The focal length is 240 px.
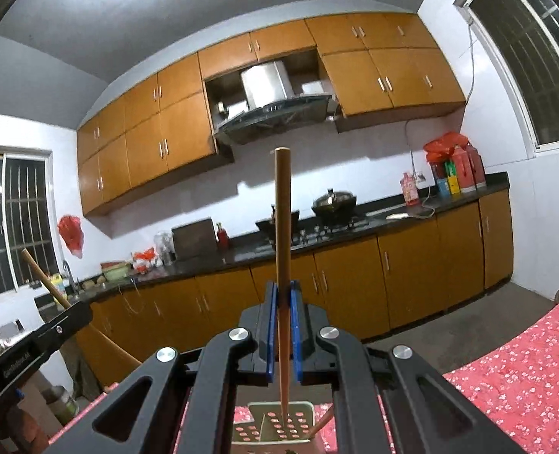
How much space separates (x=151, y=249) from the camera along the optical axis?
6.782 feet

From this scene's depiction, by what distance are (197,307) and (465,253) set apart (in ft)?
5.96

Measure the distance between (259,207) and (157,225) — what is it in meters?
1.04

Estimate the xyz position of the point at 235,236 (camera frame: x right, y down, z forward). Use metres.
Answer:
(-0.371, 0.078, 1.955)

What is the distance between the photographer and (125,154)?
1.64 meters

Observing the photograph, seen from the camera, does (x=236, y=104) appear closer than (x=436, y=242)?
No

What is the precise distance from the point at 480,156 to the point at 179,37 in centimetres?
282.3

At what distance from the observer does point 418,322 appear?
1.30m

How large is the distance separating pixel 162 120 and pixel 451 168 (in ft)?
7.66

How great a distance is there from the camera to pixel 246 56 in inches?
56.80

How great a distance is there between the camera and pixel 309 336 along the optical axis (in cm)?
7.7

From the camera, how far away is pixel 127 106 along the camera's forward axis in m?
1.60

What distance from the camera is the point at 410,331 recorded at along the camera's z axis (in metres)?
1.28

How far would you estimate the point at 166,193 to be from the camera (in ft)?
6.65

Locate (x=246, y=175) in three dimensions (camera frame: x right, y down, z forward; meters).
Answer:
(-0.275, -0.421, 1.908)

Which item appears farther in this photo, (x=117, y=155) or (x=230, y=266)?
(x=117, y=155)

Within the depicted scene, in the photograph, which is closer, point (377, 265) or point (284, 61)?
point (377, 265)

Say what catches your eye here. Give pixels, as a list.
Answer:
- utensil holder (280, 434)
